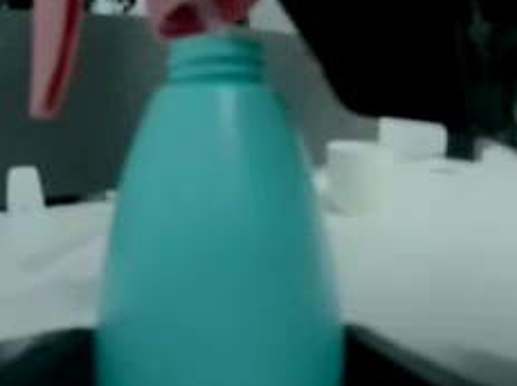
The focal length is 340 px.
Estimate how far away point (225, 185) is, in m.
0.066
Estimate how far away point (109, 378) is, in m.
0.070
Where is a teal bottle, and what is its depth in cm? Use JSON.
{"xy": [221, 328], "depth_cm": 6.1}
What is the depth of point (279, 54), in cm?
53.2
